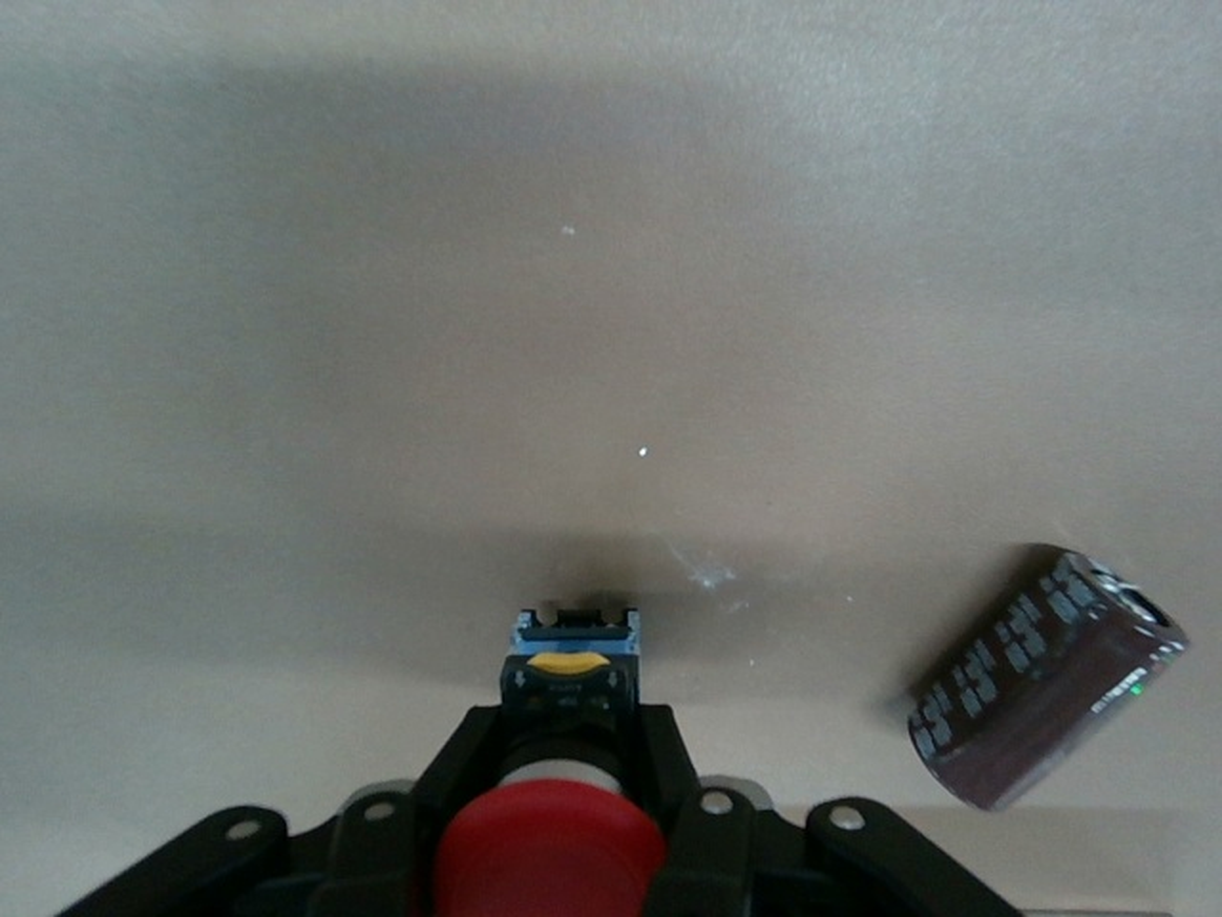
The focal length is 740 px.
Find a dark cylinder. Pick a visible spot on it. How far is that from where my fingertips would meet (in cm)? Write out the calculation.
Where the fingertips would meet: pixel (570, 746), depth ≈ 16.4 cm
Dark cylinder: pixel (1045, 675), depth ≈ 16.6 cm
Ahead = object depth − fingertip depth = 16.6 − 16.4 = 0.2 cm
Right of the fingertips ≈ 10.7 cm
Down from the fingertips ≈ -1.5 cm
Total distance = √(ahead² + right² + down²) = √(0.2² + 10.7² + (-1.5)²) = 10.8 cm
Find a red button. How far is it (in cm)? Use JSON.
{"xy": [543, 856], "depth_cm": 10.7}
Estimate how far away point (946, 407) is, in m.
0.164
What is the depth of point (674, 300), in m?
0.156
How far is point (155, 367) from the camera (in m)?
0.167
